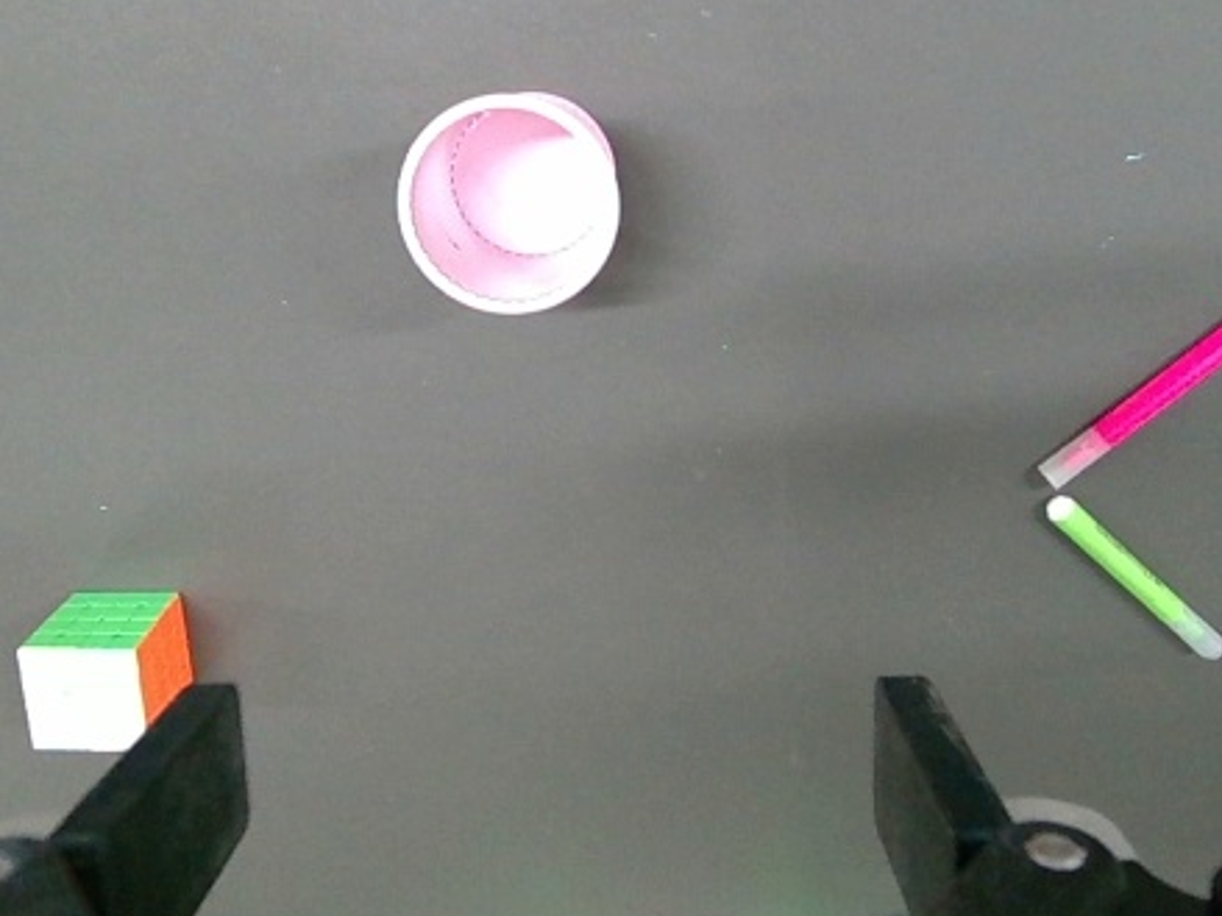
Measured across, the pink cup at column 510, row 201 comes to 8.9 cm.
The actual distance between the pink cup at column 510, row 201 and the colour cube at column 107, row 666 is close to 31.0 cm.
The colour cube at column 107, row 666 has a depth from the camera of 54.1 cm.
The estimated depth of the pink marker at column 1159, row 396 from the camera is 55.2 cm.
